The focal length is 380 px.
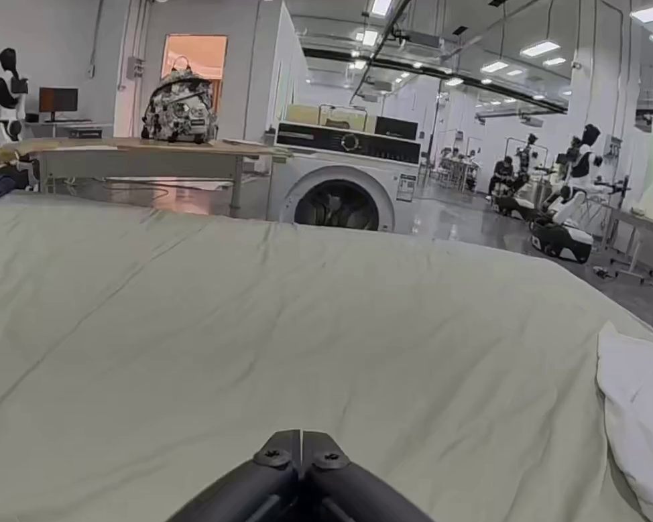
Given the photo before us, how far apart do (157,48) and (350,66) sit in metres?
4.022

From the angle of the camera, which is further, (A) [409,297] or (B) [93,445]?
(A) [409,297]

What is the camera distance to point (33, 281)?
465mm

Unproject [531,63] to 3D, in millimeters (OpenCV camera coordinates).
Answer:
(4537, -4291, 6902)

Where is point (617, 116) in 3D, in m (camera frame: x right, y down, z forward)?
(5.023, -2.476, 5.034)

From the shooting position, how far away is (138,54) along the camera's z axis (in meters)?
5.414

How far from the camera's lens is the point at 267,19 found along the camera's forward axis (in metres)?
5.542

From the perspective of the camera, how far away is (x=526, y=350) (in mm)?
498

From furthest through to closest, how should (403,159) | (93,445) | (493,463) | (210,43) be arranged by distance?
(210,43) > (403,159) > (493,463) > (93,445)

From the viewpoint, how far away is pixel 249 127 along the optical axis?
20.209ft

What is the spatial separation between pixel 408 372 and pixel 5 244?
2.437 ft

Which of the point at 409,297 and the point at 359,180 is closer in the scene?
the point at 409,297

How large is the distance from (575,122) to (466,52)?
3160 millimetres

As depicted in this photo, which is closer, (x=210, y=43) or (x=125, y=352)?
(x=125, y=352)

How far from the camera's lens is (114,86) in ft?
16.744

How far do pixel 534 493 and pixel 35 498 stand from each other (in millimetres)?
405

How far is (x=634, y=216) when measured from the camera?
3538 millimetres

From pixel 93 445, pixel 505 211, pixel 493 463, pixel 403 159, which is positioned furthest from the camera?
pixel 505 211

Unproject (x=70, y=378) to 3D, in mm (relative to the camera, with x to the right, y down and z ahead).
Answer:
(-256, 118, 314)

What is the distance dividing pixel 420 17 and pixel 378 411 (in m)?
9.348

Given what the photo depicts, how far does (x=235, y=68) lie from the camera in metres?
5.794

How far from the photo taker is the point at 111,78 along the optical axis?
16.597 feet

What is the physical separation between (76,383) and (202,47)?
6891 mm
